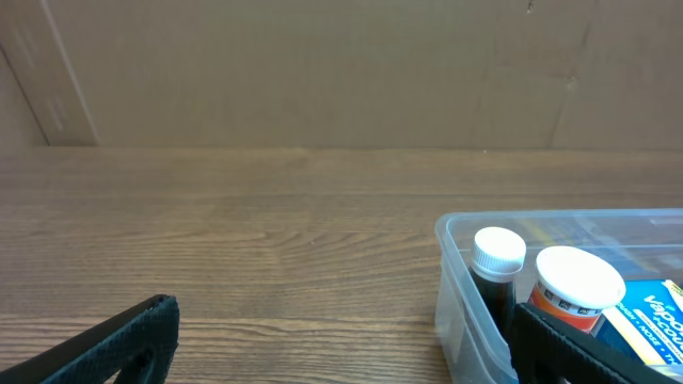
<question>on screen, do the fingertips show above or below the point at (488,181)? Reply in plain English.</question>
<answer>The fingertips appear below the point at (488,181) in the picture.</answer>
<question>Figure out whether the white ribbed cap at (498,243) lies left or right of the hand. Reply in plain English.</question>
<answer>Relative to the gripper, the white ribbed cap at (498,243) is on the right.</answer>
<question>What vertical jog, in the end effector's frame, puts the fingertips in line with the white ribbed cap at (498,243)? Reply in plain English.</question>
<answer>The gripper's vertical error to the white ribbed cap at (498,243), expressed in its own frame, is 4.5 cm down.</answer>
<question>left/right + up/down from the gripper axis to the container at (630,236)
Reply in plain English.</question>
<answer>To center the container at (630,236) on the tool axis, the gripper moves 22.5 cm right and 7.7 cm down.</answer>
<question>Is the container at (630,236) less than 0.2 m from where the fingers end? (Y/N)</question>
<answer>N</answer>
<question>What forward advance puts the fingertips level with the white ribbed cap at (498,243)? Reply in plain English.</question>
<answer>The forward offset of the white ribbed cap at (498,243) from the gripper's fingertips along the gripper's pointing direction is 10.0 cm.</answer>
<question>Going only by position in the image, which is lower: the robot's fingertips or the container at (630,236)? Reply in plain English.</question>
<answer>In the image, the robot's fingertips appear lower than the container at (630,236).</answer>
